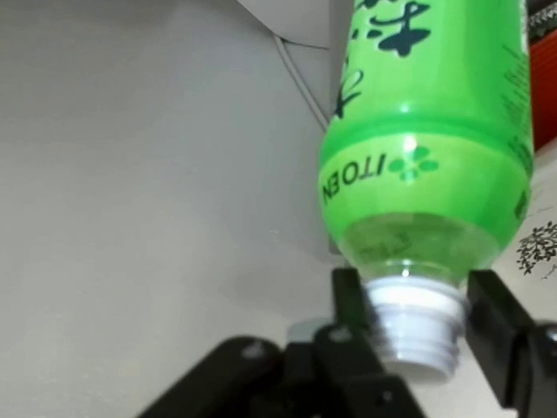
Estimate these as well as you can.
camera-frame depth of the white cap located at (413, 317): 15.0 cm
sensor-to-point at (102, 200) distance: 71.5 cm
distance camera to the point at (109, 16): 79.5 cm
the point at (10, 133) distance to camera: 73.9 cm
